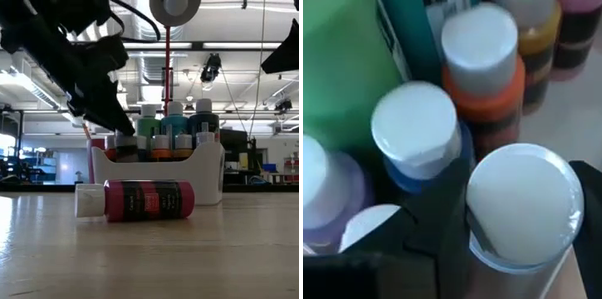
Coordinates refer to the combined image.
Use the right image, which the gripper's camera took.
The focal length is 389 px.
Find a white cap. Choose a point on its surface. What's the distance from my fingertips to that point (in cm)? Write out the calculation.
Where the fingertips would meet: at (518, 176), depth ≈ 11.0 cm
White cap: at (523, 203), depth ≈ 8.9 cm
Forward = object depth - fingertip depth = 8.9 - 11.0 = -2.1 cm
Right of the fingertips ≈ -0.1 cm
Down from the fingertips ≈ 0.3 cm
Straight-line distance = √(forward² + right² + down²) = √((-2.1)² + (-0.1)² + 0.3²) = 2.1 cm
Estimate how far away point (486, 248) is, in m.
0.088
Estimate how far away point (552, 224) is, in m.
0.087
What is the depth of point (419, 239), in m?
0.063
